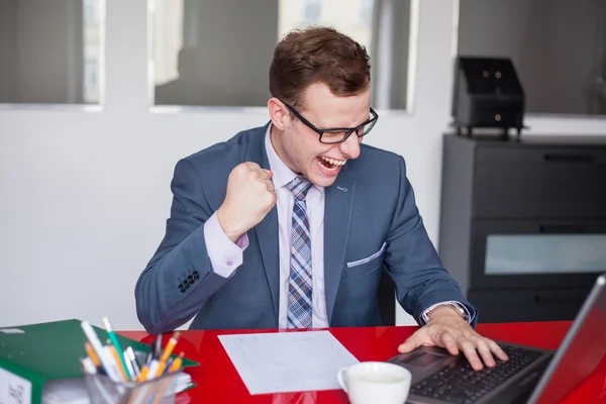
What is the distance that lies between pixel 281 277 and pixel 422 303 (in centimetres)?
36

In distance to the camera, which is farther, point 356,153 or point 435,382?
point 356,153

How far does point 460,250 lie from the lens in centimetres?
363

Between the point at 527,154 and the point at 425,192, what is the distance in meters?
0.57

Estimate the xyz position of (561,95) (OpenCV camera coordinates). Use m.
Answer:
(1.32, -0.54, 3.99)

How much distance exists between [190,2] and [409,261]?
2.05m

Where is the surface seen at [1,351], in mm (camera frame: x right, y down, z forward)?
(-496, 247, 1288)

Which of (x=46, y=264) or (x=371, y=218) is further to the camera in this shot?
(x=46, y=264)

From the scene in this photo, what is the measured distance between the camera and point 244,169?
5.65ft

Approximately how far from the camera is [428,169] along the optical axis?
3846 mm

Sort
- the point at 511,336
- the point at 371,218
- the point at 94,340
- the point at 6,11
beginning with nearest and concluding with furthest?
the point at 94,340 < the point at 511,336 < the point at 371,218 < the point at 6,11

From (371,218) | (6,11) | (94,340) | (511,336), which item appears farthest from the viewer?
(6,11)

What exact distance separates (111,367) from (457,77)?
293 centimetres

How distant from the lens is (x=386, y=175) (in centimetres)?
210

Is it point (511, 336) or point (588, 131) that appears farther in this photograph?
point (588, 131)

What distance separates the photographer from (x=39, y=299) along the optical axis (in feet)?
11.8

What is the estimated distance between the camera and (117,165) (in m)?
3.57

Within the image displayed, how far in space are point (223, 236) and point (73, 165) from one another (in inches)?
82.3

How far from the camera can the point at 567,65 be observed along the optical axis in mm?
3973

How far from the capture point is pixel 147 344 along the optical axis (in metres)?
1.44

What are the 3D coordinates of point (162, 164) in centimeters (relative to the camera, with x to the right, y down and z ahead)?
(-65, -17, 361)

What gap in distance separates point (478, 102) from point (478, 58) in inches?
10.4

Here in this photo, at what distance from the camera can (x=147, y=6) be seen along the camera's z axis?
3.51m
